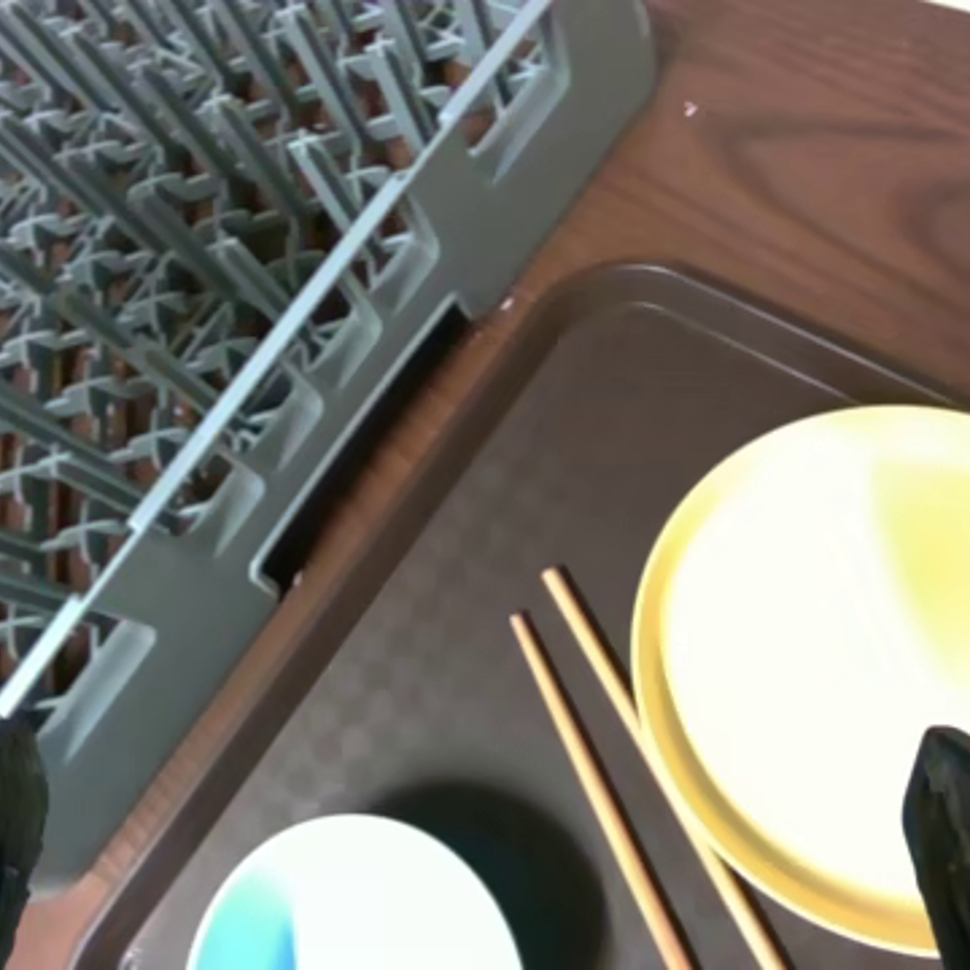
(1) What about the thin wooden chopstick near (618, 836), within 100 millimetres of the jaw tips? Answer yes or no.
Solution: No.
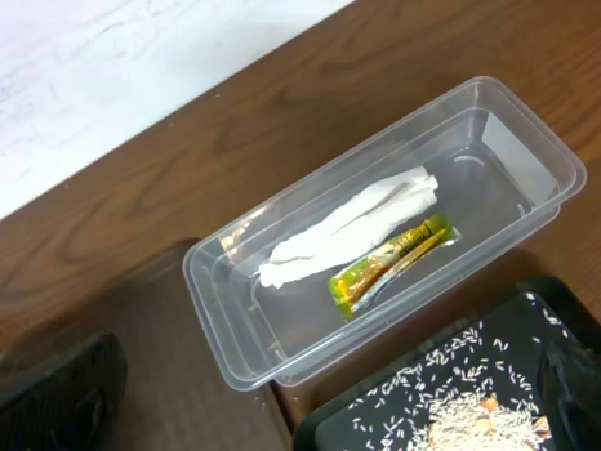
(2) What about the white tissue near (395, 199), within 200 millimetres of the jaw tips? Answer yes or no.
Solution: No.
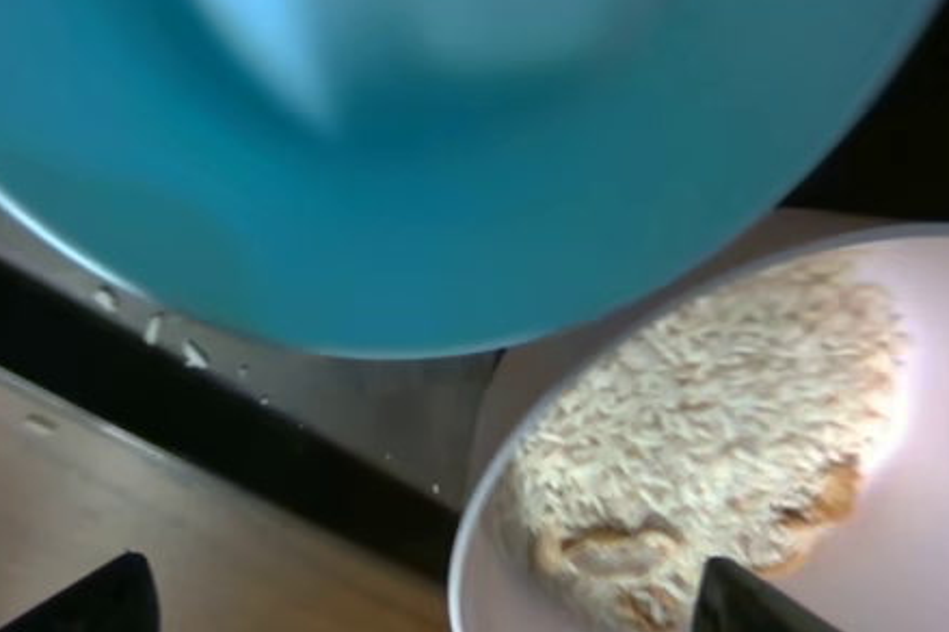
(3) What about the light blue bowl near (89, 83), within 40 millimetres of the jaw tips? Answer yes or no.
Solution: No.
